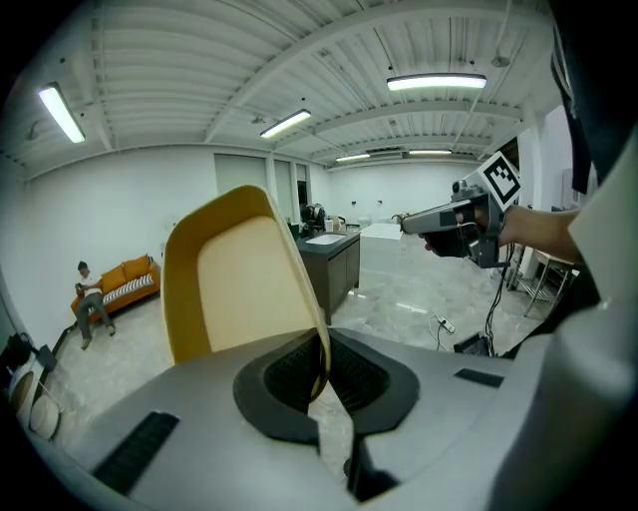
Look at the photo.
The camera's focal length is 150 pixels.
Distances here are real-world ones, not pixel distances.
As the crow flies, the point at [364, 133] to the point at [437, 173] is 2.87 m.
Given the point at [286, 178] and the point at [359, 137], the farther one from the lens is the point at [286, 178].
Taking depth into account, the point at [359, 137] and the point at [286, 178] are 2.60 m apart.
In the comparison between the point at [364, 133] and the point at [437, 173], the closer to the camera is the point at [364, 133].
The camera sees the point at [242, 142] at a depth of 3.00 m.
